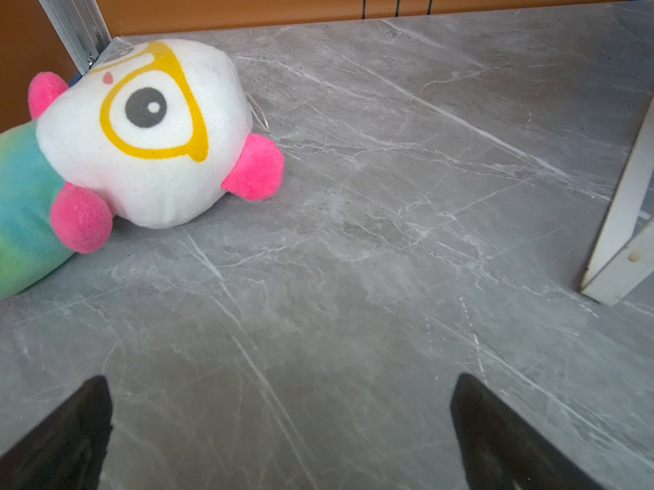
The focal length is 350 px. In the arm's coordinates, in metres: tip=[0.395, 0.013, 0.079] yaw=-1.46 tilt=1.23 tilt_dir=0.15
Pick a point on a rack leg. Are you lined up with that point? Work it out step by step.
Rack leg: pixel (643, 239)
Going straight down, the gripper lands at: (298, 445)
Error right in the image: about 0.136 m
Error up in the image: about 0.052 m
Image right, in the arm's axes = (cos(yaw), sin(yaw)) = (cos(-1.46), sin(-1.46)) = (0.111, -0.994)
Image up, in the arm's axes = (-sin(yaw), cos(yaw)) = (0.994, 0.111)
Move = error right * image right + error up * image up = 0.136 * (0.111, -0.994) + 0.052 * (0.994, 0.111) = (0.067, -0.129) m
New position = tip + move = (0.395, 0.013) + (0.067, -0.129) = (0.462, -0.116) m
Distance to move = sqrt(0.067^2 + (-0.129)^2) = 0.145 m
Lined up (within 0.02 m)? 0.145 >= 0.02, so no
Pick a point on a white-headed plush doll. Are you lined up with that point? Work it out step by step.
White-headed plush doll: pixel (142, 131)
Going straight down, the gripper lands at: (298, 445)
Error right in the image: about -0.068 m
Error up in the image: about 0.108 m
Image right, in the arm's axes = (cos(yaw), sin(yaw)) = (cos(-1.46), sin(-1.46)) = (0.111, -0.994)
Image up, in the arm's axes = (-sin(yaw), cos(yaw)) = (0.994, 0.111)
Move = error right * image right + error up * image up = -0.068 * (0.111, -0.994) + 0.108 * (0.994, 0.111) = (0.100, 0.080) m
New position = tip + move = (0.395, 0.013) + (0.100, 0.080) = (0.495, 0.093) m
Distance to move = sqrt(0.100^2 + 0.080^2) = 0.128 m
Lined up (within 0.02 m)? 0.128 >= 0.02, so no
